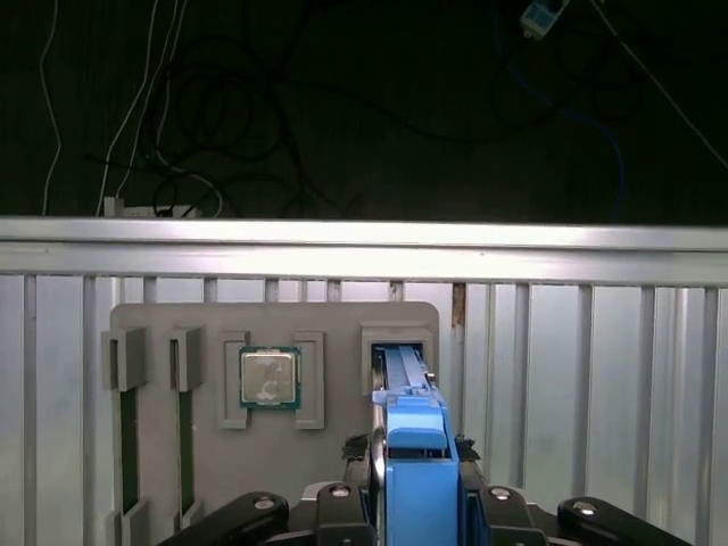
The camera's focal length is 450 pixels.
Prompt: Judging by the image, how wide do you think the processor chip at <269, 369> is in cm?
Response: 3.5 centimetres

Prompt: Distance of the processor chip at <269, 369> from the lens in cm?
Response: 26.6 centimetres

